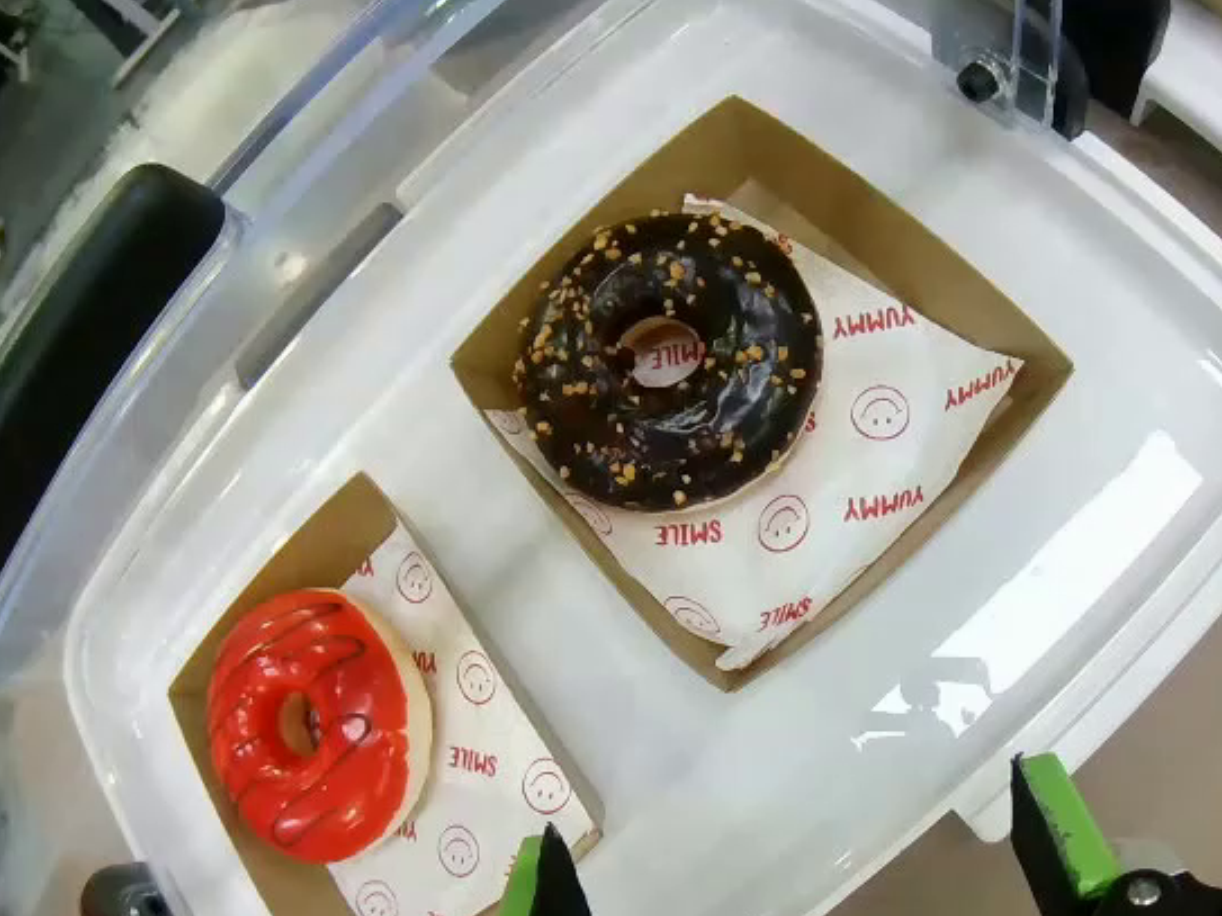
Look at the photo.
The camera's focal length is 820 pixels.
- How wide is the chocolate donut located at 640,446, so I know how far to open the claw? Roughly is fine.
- 0.09 meters
